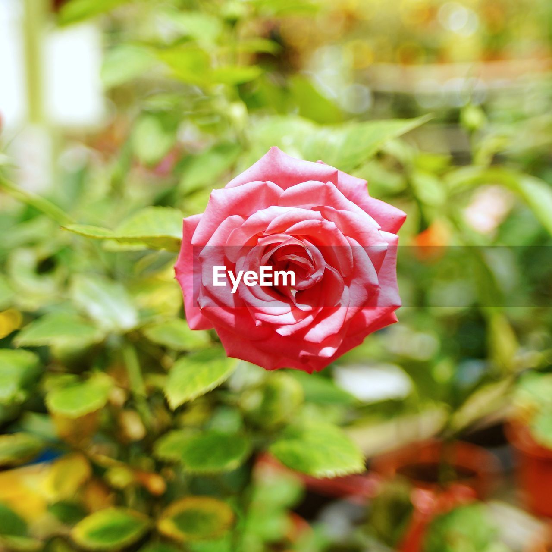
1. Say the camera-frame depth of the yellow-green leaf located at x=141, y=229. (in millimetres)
It's roughly 300 mm from the lens.
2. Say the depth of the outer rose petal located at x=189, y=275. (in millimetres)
It's roughly 279 mm from the lens.
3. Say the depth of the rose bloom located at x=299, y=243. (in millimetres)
It's roughly 272 mm from the lens.
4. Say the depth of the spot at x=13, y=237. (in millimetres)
It's roughly 431 mm from the lens.
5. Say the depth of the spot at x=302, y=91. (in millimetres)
It's roughly 448 mm from the lens.
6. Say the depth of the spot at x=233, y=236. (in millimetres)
It's roughly 271 mm from the lens.
